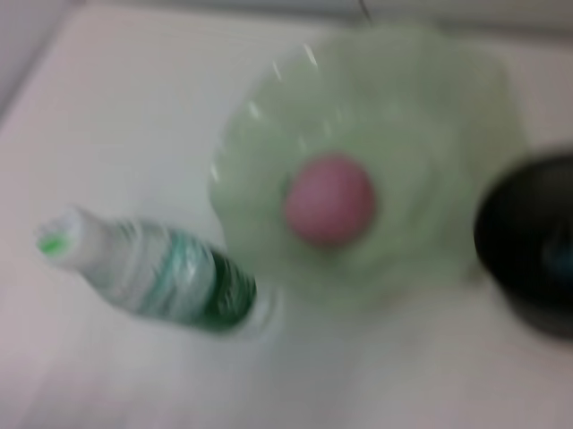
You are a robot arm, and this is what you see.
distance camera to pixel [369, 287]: 366 mm
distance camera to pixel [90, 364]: 456 mm
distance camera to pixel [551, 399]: 297 mm
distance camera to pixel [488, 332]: 323 mm
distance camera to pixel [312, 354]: 369 mm
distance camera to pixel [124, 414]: 425 mm
